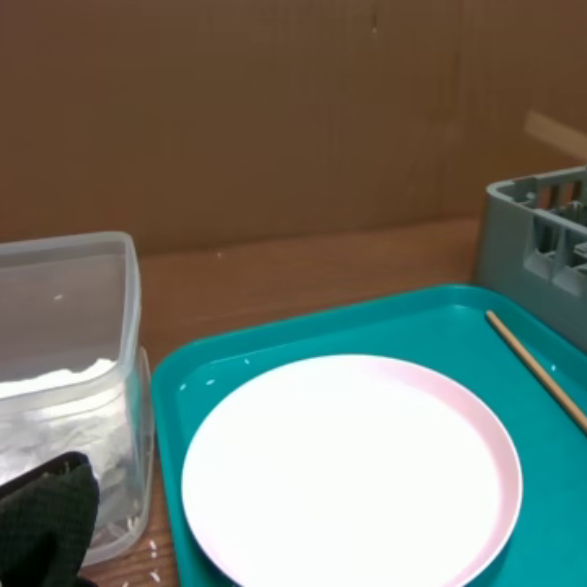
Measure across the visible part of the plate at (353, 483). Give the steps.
Real size ≈ 18.4 cm
Edge pixels: (183, 471), (519, 471)
Apparent size = 519 − 183 = 336 px
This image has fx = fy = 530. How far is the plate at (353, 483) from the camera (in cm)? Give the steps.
Distance = focal length × real size / apparent size = 530 × 18.4 / 336 = 29.0 cm
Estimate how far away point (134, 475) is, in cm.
27.2
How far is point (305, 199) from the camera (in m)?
0.609
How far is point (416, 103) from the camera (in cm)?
59.3
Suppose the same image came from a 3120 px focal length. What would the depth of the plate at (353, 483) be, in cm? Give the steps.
Distance = focal length × real size / apparent size = 3120 × 18.4 / 336 = 170.9 cm
